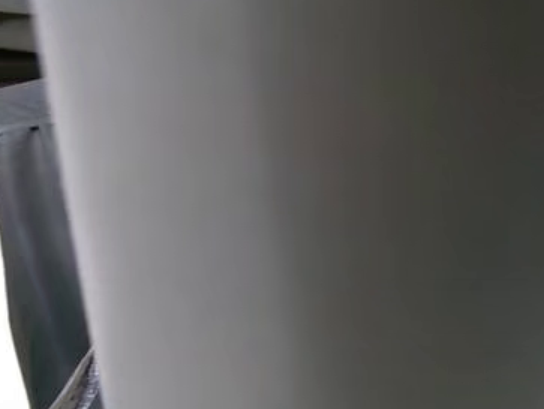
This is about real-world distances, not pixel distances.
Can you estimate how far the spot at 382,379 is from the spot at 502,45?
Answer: roughly 2.8 centimetres
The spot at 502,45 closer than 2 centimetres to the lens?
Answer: no
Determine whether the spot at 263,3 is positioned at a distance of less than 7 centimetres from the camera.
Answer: yes
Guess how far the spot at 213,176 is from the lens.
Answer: roughly 4.8 centimetres
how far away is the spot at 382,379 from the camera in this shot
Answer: roughly 5.1 centimetres
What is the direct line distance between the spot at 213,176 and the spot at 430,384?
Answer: roughly 2.5 centimetres
